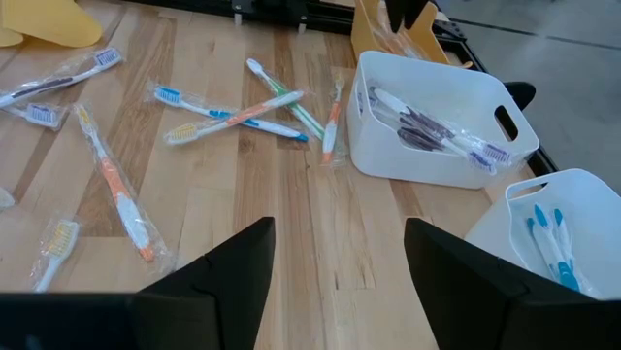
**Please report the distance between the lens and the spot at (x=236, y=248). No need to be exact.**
around 8 cm

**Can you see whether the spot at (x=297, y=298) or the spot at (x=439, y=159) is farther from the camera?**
the spot at (x=439, y=159)

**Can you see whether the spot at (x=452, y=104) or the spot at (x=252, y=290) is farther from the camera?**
the spot at (x=452, y=104)

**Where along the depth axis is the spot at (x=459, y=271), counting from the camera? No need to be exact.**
around 7 cm

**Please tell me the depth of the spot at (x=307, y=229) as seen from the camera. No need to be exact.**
around 31 cm

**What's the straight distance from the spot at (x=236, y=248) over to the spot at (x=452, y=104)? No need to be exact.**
around 43 cm

